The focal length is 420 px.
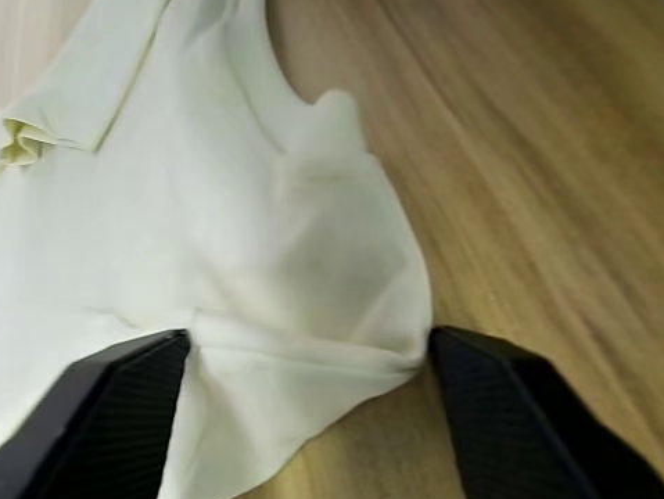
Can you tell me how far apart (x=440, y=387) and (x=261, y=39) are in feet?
0.461

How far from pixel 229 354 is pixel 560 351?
0.074 metres

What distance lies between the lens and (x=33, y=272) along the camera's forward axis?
0.192 meters

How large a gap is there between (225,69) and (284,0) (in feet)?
0.127

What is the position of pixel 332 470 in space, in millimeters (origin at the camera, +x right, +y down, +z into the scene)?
(0, 57, 104)

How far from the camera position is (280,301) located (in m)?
0.108

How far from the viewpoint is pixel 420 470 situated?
0.097 m

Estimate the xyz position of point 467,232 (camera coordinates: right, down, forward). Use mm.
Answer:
(34, -4, 108)

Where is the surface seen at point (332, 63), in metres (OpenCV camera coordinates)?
(0.000, -0.063, 0.151)

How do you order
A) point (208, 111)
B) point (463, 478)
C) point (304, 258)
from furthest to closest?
point (208, 111) > point (304, 258) > point (463, 478)

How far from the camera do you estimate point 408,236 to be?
0.111m

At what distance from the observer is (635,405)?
0.084 metres

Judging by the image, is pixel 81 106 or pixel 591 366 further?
pixel 81 106

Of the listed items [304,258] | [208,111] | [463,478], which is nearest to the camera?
[463,478]

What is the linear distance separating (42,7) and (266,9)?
0.826ft

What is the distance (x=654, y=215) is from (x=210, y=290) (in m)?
0.111

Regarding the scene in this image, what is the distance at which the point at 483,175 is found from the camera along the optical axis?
0.112m

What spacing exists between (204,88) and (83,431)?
0.462 ft

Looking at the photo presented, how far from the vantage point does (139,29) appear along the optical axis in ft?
0.678

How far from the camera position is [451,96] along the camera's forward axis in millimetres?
124

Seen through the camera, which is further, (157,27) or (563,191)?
(157,27)

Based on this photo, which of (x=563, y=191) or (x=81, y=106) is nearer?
(x=563, y=191)

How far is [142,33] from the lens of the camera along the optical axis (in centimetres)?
20.5
